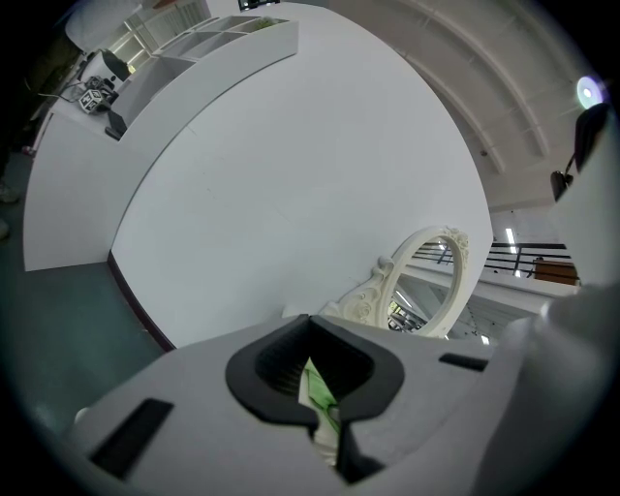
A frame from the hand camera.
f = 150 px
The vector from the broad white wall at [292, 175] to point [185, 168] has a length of 51 centimeters.
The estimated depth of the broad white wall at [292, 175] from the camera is 55 centimeters.
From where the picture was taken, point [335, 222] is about 57 centimeters away.
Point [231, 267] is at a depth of 54 centimeters.
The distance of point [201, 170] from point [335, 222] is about 63 centimeters.
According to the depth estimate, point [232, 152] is 52 centimeters from the camera.
